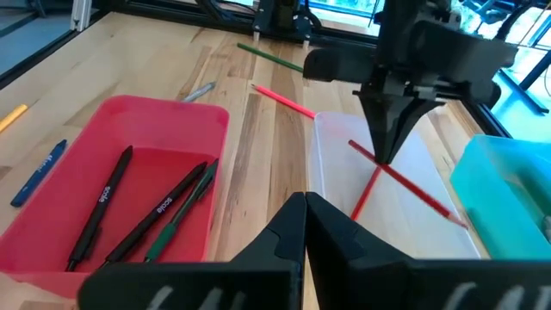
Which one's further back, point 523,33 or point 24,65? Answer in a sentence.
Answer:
Comparing point 523,33 with point 24,65, the object at greater depth is point 523,33.
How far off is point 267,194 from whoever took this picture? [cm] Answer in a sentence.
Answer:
From the viewpoint of this photo, point 267,194 is 31.2 cm away.
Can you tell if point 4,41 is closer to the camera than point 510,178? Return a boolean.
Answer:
False
